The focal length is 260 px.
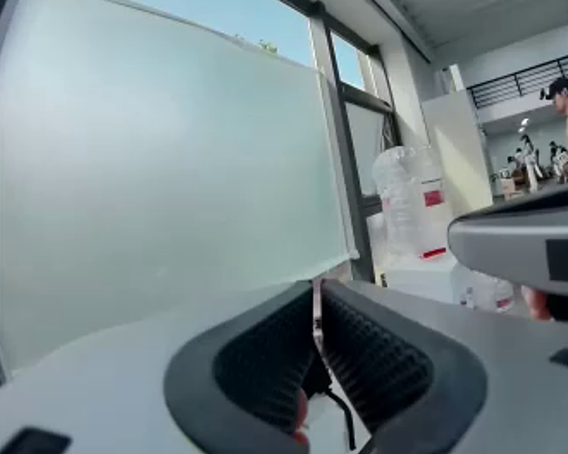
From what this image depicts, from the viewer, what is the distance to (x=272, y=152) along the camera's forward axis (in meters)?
1.213

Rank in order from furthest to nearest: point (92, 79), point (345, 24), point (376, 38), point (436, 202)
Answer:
point (376, 38) > point (345, 24) > point (436, 202) > point (92, 79)

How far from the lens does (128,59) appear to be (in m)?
0.739

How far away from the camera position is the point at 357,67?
202.7cm

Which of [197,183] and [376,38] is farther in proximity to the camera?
[376,38]

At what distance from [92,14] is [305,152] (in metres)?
1.166

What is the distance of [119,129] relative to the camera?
2.473 feet

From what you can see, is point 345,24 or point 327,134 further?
point 345,24

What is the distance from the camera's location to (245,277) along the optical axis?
1.098 metres

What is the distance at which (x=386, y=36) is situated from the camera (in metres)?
1.899

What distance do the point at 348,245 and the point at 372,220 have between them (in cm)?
25.7

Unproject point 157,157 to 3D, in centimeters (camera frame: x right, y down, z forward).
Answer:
(-44.7, -22.4, 84.8)

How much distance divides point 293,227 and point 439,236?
2.191 feet

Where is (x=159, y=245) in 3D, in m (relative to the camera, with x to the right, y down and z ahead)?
(-0.417, 0.073, 0.863)

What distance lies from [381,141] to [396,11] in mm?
1230

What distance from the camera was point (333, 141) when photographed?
153.3 centimetres

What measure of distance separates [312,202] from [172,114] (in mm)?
825

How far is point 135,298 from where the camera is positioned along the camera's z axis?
80.7 centimetres

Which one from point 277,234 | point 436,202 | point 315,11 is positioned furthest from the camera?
point 315,11

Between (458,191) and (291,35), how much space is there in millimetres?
1794

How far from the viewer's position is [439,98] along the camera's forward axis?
5.929ft

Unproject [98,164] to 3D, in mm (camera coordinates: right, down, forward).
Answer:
(-584, -165, 720)

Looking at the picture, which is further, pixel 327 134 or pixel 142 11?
pixel 327 134
